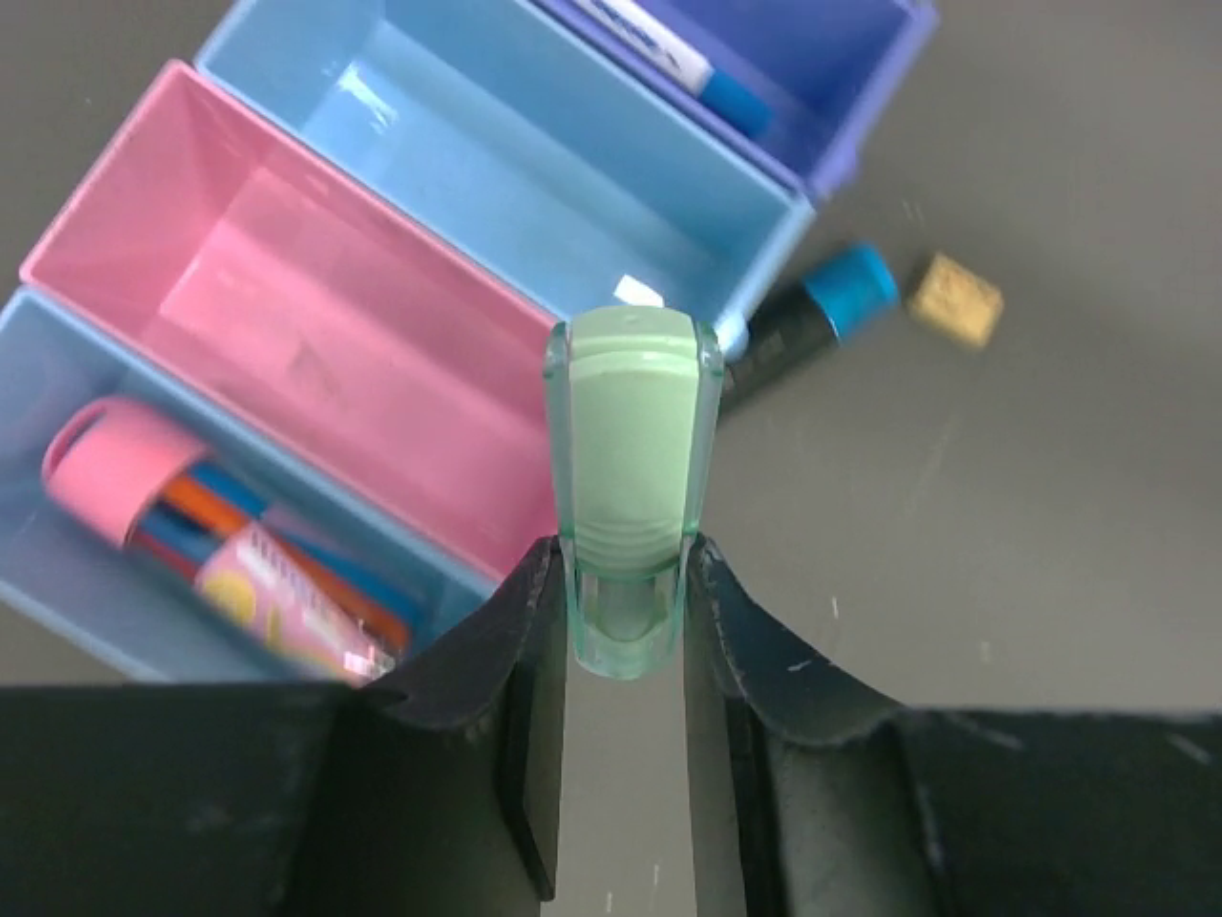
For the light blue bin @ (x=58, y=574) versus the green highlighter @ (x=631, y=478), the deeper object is the light blue bin.
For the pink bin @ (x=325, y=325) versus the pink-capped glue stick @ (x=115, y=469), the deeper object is the pink bin.
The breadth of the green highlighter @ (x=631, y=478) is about 1.0 inches.
